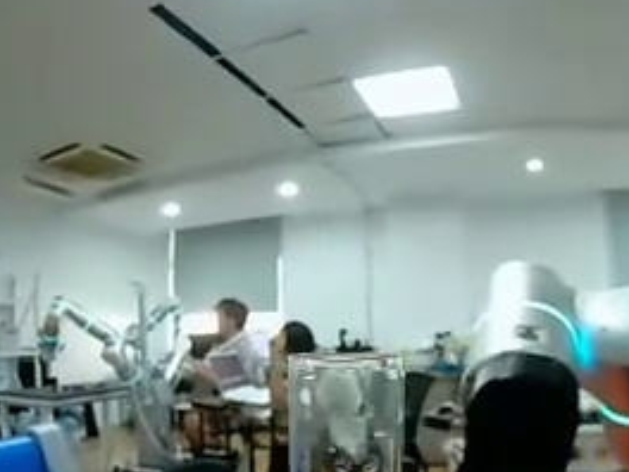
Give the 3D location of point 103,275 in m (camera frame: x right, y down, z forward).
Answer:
(-2.418, 0.386, 5.452)

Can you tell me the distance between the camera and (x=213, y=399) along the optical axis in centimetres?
240.9

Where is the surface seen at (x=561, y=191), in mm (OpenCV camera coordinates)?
(2593, -542, 4932)

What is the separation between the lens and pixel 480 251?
510.5cm

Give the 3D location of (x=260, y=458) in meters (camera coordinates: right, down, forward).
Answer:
(-0.394, 1.558, 3.313)

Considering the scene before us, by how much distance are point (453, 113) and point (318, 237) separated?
8.505 ft

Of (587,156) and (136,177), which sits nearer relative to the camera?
(587,156)

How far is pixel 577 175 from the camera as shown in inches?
175.37

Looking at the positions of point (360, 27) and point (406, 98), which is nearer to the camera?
point (360, 27)

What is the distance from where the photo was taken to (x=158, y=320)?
3.215 meters

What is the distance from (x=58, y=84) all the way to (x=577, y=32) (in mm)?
3032

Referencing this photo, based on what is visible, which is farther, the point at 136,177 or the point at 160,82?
the point at 136,177

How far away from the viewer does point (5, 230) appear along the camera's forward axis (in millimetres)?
4375

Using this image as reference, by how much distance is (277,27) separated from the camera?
8.254 feet

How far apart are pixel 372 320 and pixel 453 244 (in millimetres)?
1188

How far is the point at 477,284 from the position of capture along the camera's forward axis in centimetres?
503.3

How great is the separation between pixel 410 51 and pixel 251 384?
2134 mm

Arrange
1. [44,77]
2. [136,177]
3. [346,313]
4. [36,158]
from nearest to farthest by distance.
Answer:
[44,77]
[36,158]
[136,177]
[346,313]

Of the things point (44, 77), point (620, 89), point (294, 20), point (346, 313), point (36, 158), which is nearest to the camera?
point (294, 20)

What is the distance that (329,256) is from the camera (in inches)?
223.06

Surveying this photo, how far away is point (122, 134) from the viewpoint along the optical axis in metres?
3.667

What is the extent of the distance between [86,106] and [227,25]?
127.8 cm

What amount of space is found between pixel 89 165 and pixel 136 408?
240.7 cm
